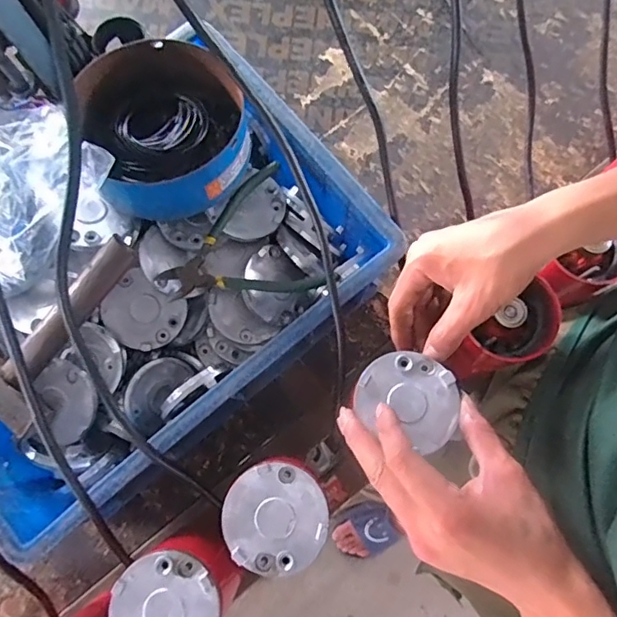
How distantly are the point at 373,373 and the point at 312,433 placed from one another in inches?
7.88

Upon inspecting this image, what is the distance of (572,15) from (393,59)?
0.798ft

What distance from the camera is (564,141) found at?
0.620m

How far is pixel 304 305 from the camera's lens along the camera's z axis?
0.481 meters

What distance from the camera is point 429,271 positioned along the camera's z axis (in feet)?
1.207

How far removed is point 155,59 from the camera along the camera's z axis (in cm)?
44.5

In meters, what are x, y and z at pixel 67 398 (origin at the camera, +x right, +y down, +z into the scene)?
(-0.207, 0.077, 0.438)

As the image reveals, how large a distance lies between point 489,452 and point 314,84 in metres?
0.494

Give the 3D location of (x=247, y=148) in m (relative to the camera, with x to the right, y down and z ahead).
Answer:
(-0.052, -0.135, 0.430)

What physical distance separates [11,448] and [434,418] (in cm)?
37.0

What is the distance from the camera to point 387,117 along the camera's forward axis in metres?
0.626

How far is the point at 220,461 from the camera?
0.537 meters

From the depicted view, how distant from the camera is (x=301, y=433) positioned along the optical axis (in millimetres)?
551

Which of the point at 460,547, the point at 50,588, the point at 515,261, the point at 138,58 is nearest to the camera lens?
the point at 460,547

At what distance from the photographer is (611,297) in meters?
0.424

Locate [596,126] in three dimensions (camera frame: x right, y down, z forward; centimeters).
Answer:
(35.0, -22.2, 62.2)

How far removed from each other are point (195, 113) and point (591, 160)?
1.532ft

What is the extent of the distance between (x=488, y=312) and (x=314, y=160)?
0.204 meters

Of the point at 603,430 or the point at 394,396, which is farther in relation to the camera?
the point at 394,396

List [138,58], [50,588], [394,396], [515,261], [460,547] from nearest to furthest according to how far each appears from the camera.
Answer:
[460,547]
[515,261]
[394,396]
[138,58]
[50,588]

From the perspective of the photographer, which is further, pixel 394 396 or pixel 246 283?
pixel 246 283

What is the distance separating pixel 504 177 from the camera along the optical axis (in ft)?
1.983

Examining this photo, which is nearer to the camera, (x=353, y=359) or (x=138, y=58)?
(x=138, y=58)
